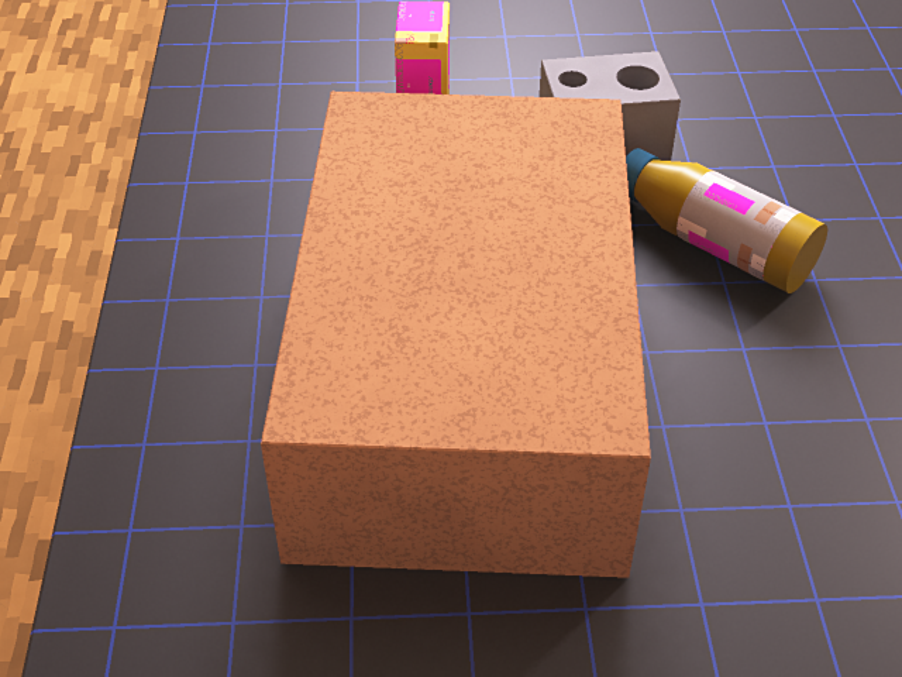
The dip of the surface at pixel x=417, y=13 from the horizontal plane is 0°.
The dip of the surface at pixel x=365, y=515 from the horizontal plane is 90°.
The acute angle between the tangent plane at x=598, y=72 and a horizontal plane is 0°.
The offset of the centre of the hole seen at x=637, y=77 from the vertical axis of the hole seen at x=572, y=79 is 0.04 metres.
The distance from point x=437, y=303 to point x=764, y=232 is 0.22 metres.
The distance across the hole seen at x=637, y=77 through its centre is 0.03 metres.
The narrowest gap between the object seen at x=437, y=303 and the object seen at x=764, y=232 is 0.01 metres.
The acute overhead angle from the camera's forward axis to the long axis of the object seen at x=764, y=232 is 49°.
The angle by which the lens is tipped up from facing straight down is 44°.
